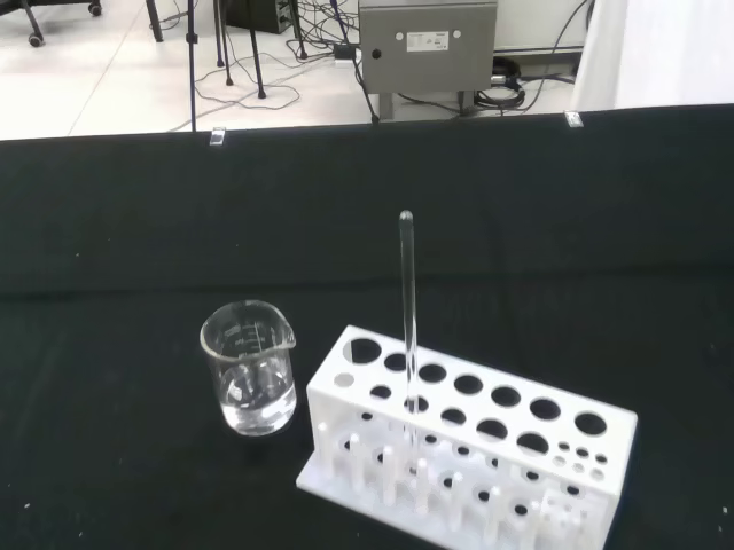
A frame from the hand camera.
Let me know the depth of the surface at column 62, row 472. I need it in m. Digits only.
0.579
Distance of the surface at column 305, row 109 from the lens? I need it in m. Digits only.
2.567
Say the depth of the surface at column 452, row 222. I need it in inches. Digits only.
32.0
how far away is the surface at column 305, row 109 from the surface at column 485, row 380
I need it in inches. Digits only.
86.0
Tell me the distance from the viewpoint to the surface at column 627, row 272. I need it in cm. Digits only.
73.7
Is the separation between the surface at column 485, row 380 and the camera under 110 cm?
yes
